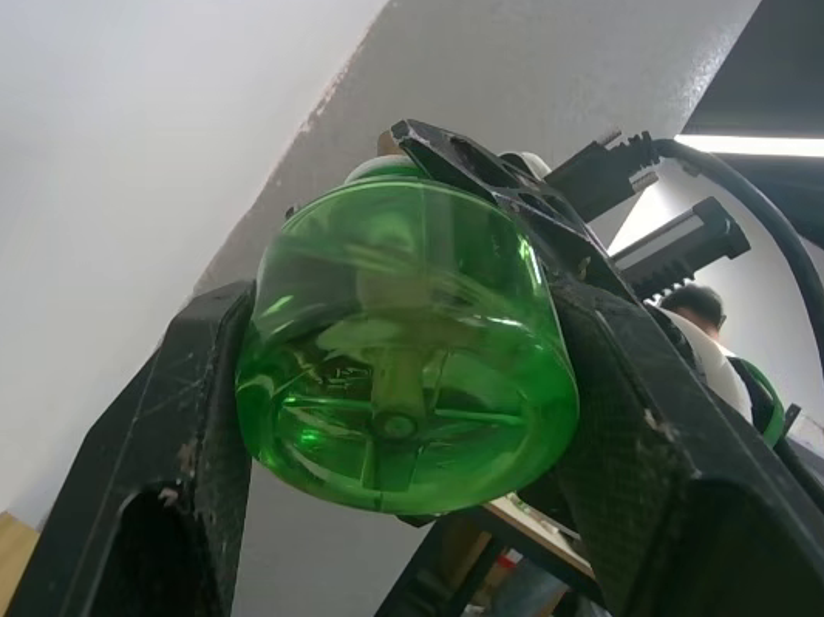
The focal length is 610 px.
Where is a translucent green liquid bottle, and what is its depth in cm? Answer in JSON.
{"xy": [407, 378], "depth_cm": 7.4}
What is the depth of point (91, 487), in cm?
6.0
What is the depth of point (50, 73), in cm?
23.0
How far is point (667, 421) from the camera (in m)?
0.06
